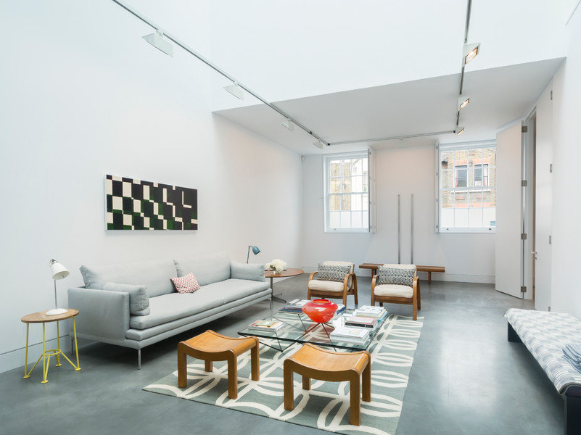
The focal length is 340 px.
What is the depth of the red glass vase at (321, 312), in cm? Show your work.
Edge pixels: (301, 308), (337, 308)
Real span ~ 35.6 cm
Span in pixels = 337 - 301 = 36 px
Distance = focal length * real span / span in pixels = 340 * 35.6 / 36 = 336.2 cm
